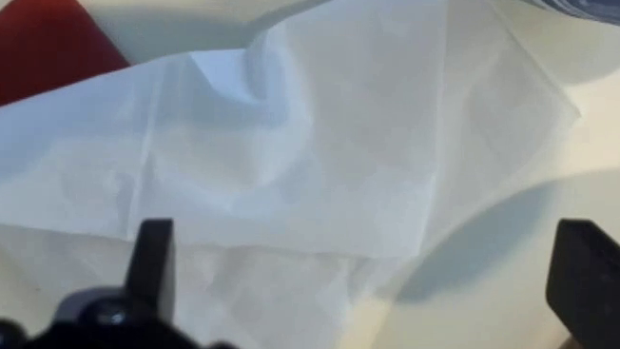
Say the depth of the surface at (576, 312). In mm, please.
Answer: Approximately 156 millimeters.
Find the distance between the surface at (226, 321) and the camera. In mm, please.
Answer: I'd estimate 285 millimeters.
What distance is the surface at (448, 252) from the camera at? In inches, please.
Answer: I'd say 11.6 inches.
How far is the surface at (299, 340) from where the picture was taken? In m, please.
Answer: Maybe 0.296 meters.
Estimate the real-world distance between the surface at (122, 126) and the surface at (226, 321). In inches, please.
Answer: 3.7 inches
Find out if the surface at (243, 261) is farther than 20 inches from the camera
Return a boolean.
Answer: false
